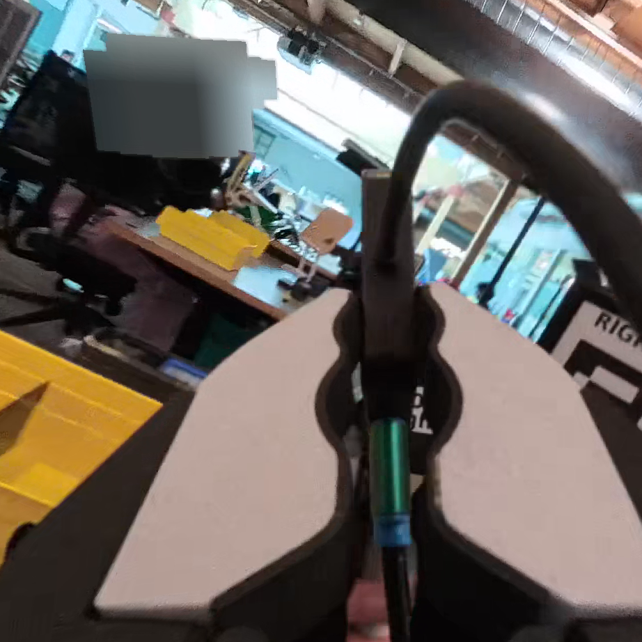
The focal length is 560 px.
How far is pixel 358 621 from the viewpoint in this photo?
22.3cm

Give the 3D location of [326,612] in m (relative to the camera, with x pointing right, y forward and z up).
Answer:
(0.001, 0.073, -0.039)

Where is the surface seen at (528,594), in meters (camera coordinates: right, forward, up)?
(0.024, 0.060, -0.031)

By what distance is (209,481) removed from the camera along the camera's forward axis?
80 mm

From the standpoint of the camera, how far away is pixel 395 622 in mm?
130

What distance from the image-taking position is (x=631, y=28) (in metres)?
3.726

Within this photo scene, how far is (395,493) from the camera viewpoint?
12.4 cm

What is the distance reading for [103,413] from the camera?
58.8 cm

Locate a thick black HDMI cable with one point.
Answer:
(631, 251)

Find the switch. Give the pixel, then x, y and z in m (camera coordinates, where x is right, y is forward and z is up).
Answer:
[381, 251], at (0.015, 0.123, 0.015)

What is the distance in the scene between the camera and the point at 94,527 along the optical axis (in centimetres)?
7.5

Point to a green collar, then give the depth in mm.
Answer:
(386, 463), 125 mm

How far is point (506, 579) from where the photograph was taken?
0.062 metres
